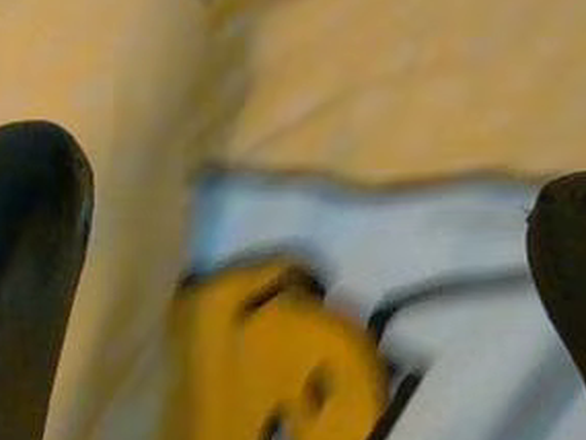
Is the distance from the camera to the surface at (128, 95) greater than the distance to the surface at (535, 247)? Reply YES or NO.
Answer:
YES
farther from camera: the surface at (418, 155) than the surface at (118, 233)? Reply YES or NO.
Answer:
YES
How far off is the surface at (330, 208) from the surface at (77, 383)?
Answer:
11 cm
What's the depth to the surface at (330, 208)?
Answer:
28 cm
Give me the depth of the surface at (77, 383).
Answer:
21 cm
